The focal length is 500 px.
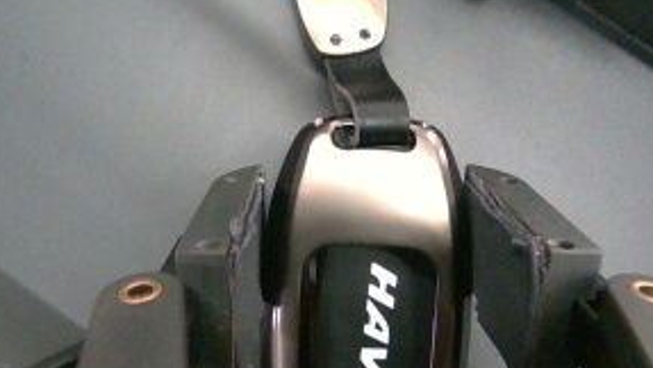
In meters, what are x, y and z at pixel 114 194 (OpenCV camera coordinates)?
(-0.051, 0.002, 0.118)

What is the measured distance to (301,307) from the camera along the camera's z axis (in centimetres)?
8.6

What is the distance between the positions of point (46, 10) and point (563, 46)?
0.130m

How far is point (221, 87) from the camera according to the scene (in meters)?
0.121

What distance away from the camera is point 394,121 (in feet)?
0.292

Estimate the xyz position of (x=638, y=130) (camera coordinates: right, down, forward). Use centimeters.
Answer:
(7.9, -1.4, 12.5)

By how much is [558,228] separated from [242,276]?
0.047 metres

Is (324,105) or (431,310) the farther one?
(324,105)

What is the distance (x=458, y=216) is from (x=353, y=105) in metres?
0.028

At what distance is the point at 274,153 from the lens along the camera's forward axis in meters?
0.120

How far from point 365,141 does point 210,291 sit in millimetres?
39

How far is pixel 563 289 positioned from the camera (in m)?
0.069

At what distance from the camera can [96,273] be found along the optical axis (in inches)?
4.56

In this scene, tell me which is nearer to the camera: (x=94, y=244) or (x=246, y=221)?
(x=246, y=221)

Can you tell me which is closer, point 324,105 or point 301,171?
point 301,171

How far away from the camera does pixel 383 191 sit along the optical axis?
0.289ft

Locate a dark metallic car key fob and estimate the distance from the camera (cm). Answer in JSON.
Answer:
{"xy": [369, 289], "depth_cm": 8.5}

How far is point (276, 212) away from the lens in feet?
0.296
